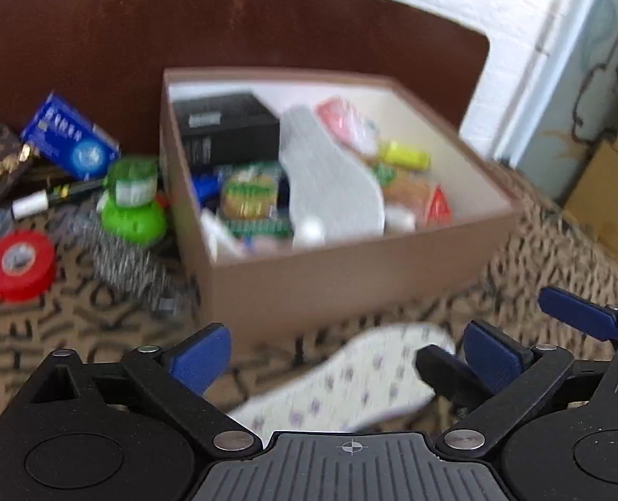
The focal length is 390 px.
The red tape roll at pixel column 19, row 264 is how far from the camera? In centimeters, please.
27.6
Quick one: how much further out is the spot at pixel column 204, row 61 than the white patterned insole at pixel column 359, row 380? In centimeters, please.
7.9
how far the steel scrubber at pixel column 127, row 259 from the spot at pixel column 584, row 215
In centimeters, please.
128.9
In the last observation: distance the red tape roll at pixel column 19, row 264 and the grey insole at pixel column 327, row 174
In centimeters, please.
29.0
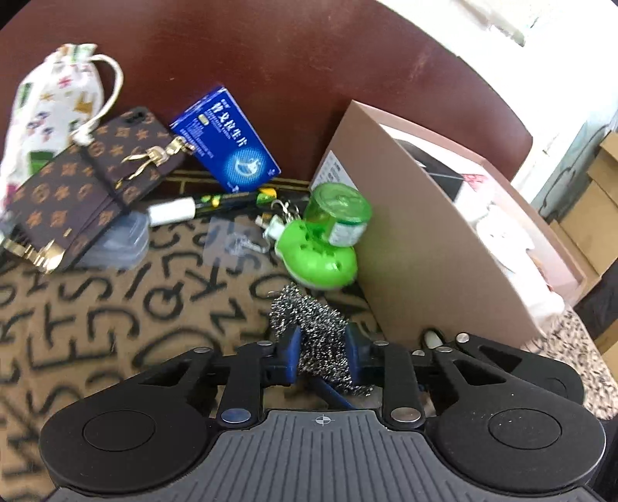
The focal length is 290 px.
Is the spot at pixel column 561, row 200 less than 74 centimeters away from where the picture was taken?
no
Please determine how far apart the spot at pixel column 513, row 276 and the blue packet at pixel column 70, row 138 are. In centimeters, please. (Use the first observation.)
53.4
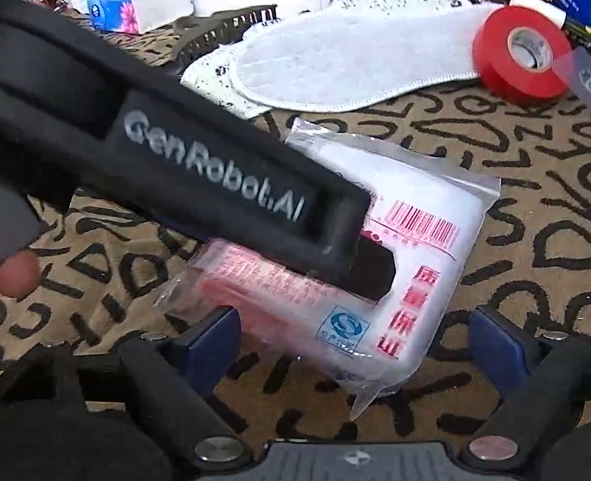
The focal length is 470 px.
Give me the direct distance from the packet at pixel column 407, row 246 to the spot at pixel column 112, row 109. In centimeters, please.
12.5
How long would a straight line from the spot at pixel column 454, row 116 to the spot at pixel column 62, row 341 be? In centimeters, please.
25.1
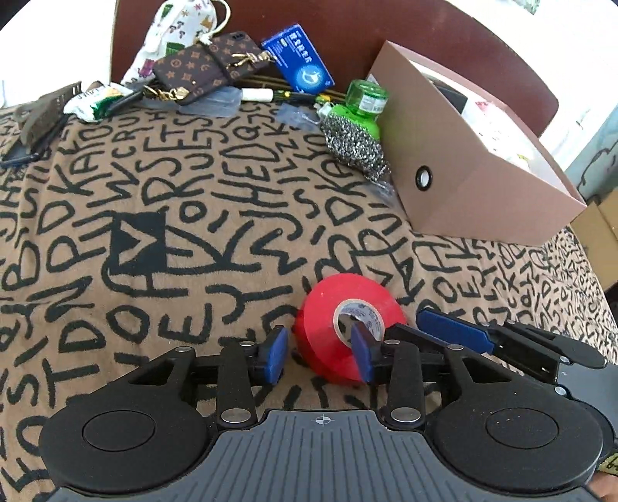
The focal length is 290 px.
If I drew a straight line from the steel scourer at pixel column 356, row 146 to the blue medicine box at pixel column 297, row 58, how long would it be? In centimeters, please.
17.5
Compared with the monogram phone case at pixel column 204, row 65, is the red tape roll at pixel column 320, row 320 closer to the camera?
yes
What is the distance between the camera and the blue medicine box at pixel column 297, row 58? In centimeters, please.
31.5
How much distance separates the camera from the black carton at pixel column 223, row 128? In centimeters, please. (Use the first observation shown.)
33.0
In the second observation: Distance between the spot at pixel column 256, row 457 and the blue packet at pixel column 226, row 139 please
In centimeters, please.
24.5
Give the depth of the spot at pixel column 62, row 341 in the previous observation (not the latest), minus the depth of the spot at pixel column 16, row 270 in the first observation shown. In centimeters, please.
-8.2
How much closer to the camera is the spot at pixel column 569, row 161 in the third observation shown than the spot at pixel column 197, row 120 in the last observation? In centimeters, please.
4.5
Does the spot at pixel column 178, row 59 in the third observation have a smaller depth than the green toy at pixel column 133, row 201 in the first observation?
no
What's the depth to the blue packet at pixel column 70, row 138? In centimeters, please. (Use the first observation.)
34.7
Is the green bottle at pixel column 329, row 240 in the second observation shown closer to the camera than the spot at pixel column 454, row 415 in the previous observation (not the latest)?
no
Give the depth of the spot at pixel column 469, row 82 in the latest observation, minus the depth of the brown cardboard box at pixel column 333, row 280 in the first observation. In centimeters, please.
10.7
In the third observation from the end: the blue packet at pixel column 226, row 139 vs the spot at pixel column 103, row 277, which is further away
blue packet at pixel column 226, row 139
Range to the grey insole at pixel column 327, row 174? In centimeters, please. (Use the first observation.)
33.6
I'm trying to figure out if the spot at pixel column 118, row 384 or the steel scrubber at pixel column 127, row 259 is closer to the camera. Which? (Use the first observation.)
spot at pixel column 118, row 384
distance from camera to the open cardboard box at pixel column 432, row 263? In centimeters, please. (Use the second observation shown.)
18.8
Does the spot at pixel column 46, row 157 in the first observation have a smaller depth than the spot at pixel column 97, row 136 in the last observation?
no
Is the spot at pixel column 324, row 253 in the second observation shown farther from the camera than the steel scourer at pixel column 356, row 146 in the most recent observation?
no
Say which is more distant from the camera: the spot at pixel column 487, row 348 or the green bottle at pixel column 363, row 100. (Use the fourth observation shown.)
green bottle at pixel column 363, row 100
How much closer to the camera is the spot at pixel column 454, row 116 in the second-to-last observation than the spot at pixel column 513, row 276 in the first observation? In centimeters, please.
16.6
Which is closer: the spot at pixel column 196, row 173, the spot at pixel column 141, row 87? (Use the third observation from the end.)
spot at pixel column 141, row 87
